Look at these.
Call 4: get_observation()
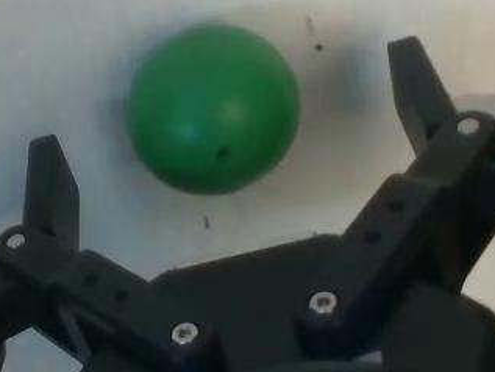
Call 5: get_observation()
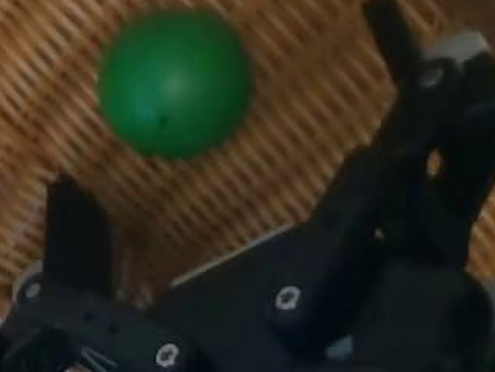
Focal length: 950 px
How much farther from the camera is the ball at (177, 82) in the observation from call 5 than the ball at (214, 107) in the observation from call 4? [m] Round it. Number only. 0.04
